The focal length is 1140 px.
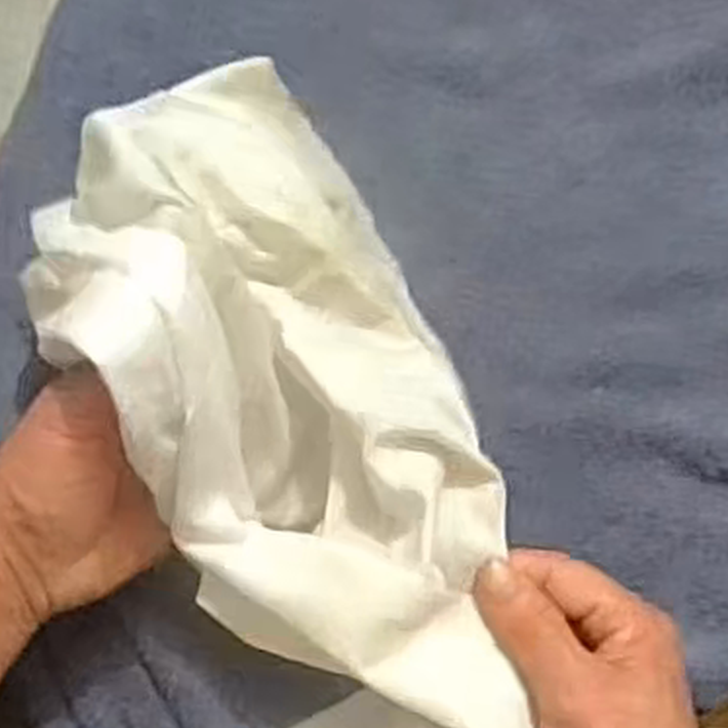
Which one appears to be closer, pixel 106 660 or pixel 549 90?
pixel 106 660

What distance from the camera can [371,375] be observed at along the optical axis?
1.435 feet

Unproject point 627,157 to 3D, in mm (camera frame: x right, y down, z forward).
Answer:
(121, -94, 526)

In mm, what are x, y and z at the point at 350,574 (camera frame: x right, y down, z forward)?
(-5, 77, 409)

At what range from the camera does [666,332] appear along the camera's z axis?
1.686 feet

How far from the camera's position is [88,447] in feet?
1.295

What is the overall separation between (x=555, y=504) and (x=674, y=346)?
9.3cm

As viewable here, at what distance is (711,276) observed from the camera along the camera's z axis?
0.522 metres

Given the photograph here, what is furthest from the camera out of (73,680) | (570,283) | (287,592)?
(570,283)

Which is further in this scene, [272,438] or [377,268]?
[377,268]

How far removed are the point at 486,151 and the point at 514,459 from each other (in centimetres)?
14.2

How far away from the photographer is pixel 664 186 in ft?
1.725

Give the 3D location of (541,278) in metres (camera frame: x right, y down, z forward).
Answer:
(0.079, -0.038, 0.509)

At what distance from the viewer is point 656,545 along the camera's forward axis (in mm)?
499

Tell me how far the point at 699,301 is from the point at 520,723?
8.70 inches

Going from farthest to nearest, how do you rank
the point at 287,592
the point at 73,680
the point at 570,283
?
1. the point at 570,283
2. the point at 73,680
3. the point at 287,592

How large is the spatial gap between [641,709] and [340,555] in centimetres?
11.9

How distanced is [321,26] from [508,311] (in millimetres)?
153

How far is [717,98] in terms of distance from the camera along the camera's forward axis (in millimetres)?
537

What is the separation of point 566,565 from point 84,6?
13.23 inches

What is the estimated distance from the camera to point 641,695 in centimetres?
38.4

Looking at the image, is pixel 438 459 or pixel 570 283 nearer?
pixel 438 459

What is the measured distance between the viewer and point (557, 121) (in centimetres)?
52.5
